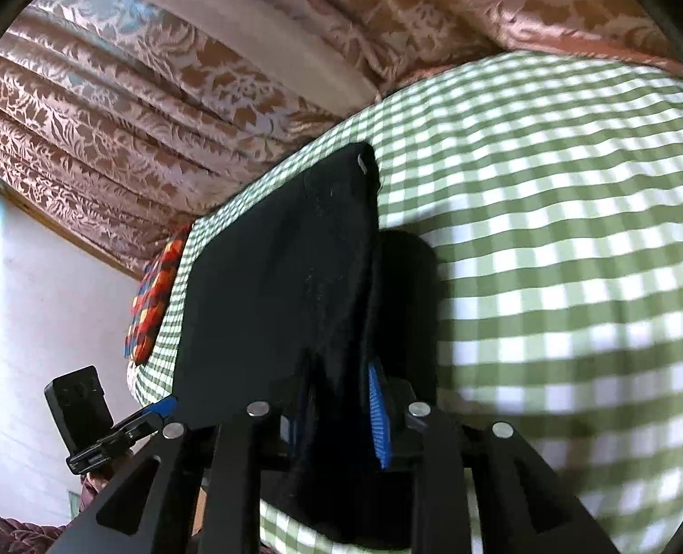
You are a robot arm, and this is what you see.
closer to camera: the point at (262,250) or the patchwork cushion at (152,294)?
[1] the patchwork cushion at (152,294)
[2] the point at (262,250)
2
